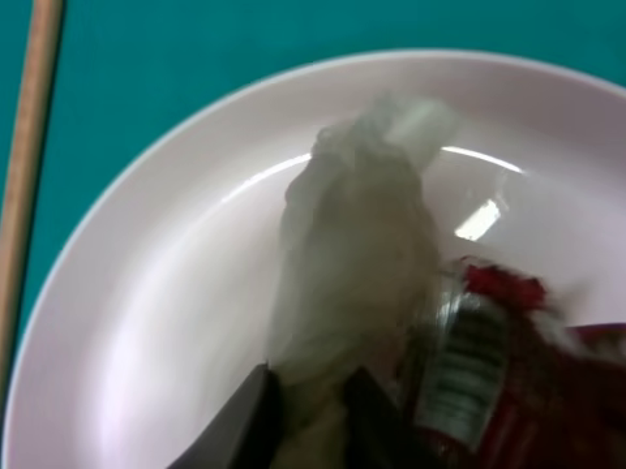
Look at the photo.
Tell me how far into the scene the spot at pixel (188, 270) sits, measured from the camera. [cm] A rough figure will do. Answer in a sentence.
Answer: I'd estimate 11 centimetres.
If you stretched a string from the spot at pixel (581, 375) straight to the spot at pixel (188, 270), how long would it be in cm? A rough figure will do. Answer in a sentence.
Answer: It's about 10 centimetres.
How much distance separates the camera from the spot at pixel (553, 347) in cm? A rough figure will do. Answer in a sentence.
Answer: Its depth is about 9 centimetres.
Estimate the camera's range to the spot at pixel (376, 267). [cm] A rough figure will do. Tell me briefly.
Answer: About 9 centimetres.
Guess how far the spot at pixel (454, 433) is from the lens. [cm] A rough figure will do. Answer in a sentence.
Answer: I'd estimate 9 centimetres.
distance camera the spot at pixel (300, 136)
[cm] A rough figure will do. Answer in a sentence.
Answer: The camera is 10 centimetres from the spot at pixel (300, 136).
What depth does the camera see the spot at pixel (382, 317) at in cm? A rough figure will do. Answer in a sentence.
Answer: That's 9 centimetres.
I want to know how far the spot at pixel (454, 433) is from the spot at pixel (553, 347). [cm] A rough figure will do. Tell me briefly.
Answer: Best guess: 3 centimetres.
